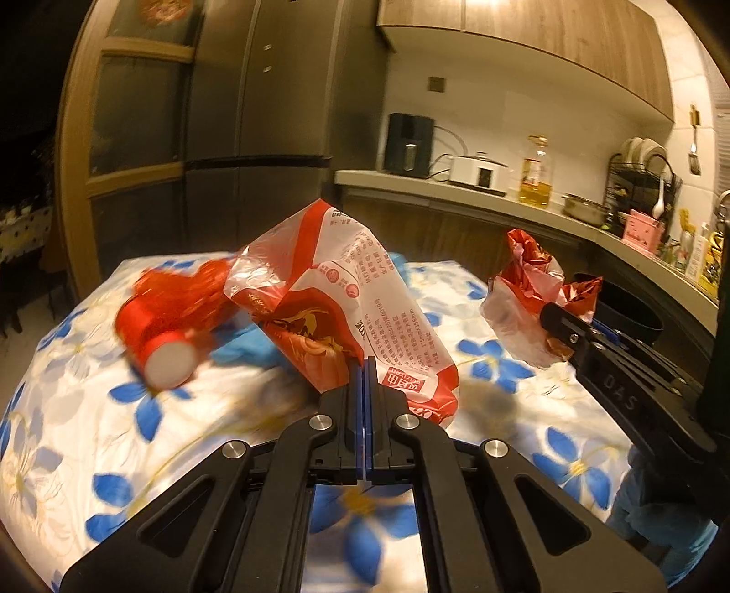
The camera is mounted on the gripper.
Give the depth of the spot at (484, 70) relative to the camera.

roughly 39.4 inches

Which object has the greater depth, the noodle packet located at (338, 297) or the spot at (483, 340)?

the spot at (483, 340)

In this image, is the spot at (420, 128) over 65 inches away from the camera? True or false?

false

The spot at (375, 212) — depth?

roughly 38.4 inches

Guess how far the spot at (439, 297) is from the lens.

roughly 17.7 inches

